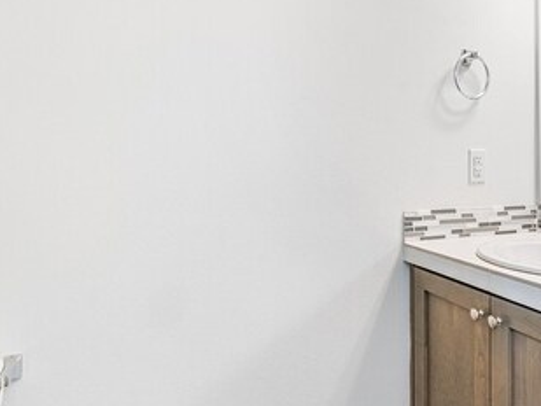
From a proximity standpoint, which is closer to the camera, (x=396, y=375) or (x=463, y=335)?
(x=463, y=335)

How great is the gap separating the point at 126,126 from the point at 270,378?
762 millimetres

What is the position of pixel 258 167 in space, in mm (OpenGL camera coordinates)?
(-26, 102, -1325)

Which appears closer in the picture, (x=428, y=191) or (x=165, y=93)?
(x=165, y=93)

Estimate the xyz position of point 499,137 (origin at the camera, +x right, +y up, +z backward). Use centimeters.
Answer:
(78, 22, -155)

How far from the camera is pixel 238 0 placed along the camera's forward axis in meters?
1.27

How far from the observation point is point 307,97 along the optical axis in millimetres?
1346

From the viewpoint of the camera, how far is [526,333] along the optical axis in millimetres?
1036

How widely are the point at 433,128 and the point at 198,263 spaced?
0.81m

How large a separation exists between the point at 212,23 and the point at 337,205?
61cm

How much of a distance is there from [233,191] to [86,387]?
566 mm

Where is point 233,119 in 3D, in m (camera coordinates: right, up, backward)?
(-0.09, 0.23, -1.29)

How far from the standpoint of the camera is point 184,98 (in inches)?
49.4

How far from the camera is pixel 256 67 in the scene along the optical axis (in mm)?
1298

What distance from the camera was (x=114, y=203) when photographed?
4.04 feet

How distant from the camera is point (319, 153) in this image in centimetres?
137

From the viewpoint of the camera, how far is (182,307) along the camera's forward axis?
1298 mm

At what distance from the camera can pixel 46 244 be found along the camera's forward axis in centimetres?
120

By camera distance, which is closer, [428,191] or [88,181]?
[88,181]

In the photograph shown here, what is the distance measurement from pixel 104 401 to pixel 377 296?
76 cm

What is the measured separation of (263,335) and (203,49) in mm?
774
